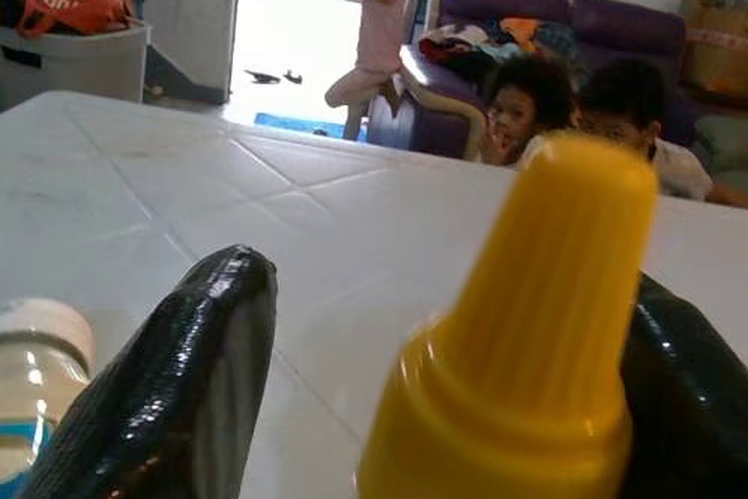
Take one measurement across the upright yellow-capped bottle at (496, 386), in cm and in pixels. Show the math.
True size ≈ 2.7 cm
Endpoints: (400, 350), (632, 438)
Apparent size = sqrt((632 - 400)^2 + (438 - 350)^2) = 248 px
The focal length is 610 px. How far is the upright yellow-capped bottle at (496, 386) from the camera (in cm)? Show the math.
Depth = focal length * true size / apparent size = 610 * 2.7 / 248 = 6.6 cm
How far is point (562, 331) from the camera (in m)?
0.063
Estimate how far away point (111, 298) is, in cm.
29.1
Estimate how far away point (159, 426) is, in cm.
6.1
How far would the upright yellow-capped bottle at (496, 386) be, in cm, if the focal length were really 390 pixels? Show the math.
Depth = focal length * true size / apparent size = 390 * 2.7 / 248 = 4.2 cm
